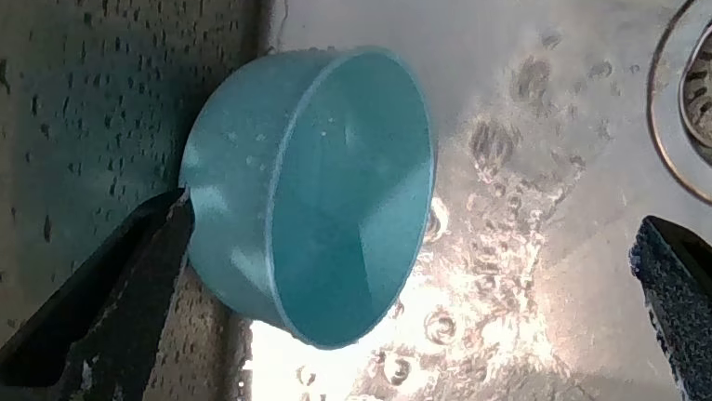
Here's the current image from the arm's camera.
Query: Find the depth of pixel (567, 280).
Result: 29.4cm.
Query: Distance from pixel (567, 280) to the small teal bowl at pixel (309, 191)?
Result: 13.3cm.
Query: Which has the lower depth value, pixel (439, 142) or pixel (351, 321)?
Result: Pixel (351, 321).
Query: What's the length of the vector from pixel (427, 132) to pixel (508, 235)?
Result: 7.0cm.
